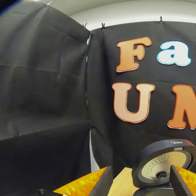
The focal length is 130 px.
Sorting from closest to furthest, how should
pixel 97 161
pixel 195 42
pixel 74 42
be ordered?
pixel 195 42
pixel 74 42
pixel 97 161

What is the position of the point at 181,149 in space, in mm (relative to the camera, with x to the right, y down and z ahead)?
(228, 165, 264)

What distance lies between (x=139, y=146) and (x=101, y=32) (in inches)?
46.79

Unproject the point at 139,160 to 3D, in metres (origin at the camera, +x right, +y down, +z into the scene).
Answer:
(0.108, 0.200, 0.294)

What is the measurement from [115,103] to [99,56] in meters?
0.488

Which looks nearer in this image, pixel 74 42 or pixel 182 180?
pixel 182 180

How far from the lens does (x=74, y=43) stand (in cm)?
96.1

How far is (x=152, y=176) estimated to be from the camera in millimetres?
325

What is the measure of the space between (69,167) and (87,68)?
91.1cm

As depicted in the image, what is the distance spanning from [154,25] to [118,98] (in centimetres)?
74.8

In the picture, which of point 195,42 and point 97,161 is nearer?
point 195,42

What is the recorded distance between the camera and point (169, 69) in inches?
27.49

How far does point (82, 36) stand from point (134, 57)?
0.556 metres

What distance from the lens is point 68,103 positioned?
889mm

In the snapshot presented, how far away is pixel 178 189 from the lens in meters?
0.071

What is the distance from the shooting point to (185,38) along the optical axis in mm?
641

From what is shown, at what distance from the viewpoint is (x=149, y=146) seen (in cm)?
30.1

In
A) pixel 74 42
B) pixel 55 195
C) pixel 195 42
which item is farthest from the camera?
pixel 74 42

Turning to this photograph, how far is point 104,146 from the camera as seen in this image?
104.3 cm

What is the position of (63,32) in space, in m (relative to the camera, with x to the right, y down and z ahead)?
(-0.313, -0.567, 0.830)

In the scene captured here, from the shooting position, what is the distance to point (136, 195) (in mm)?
300

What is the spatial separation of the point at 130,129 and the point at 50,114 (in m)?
0.567

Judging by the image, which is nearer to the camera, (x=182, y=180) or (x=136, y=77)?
(x=182, y=180)
